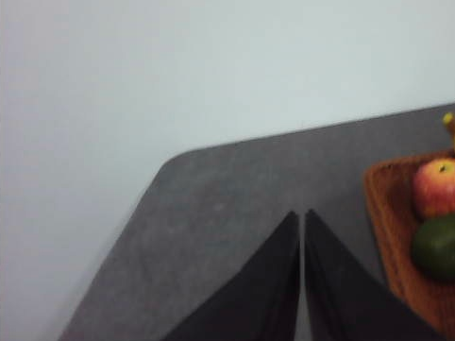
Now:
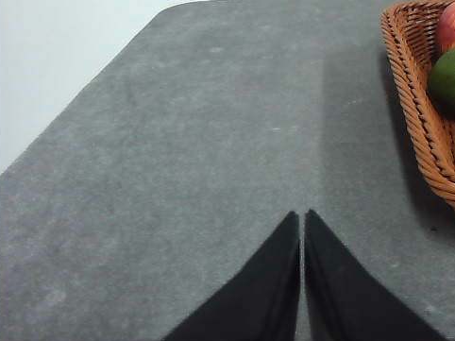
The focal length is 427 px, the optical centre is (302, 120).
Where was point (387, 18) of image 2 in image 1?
[367, 181]
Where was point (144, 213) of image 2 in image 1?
out of view
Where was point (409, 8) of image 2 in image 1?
[386, 168]
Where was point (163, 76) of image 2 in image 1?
[174, 244]
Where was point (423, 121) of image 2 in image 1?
hidden
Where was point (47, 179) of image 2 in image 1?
out of view
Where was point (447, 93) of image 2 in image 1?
[428, 262]
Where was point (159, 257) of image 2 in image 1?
out of view
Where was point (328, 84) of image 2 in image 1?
hidden
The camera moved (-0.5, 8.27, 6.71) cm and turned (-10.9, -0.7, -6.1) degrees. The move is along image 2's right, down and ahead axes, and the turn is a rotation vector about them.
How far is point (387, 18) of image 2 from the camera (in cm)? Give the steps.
Same point in image 1: (367, 181)
Lens distortion: small
Corrected for the turn = (367, 181) rotated by (10.9, 0.7, 6.1) degrees = (369, 106)
Disparity in y = 106 - 18 = 88 px
Pixels from centre = 106 - 120 = -14 px
Depth = (focal length * move down - pixels from centre * move ahead) / disparity = (427 * 8.27 - (-14) * 6.71) / 88 = (3531.29 - (-93.94)) / 88 = 3625.23 / 88 = 41.2 cm
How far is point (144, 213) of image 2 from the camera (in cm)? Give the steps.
Same point in image 1: out of view, so can't triangulate
Estimated depth ~ 30.1 cm
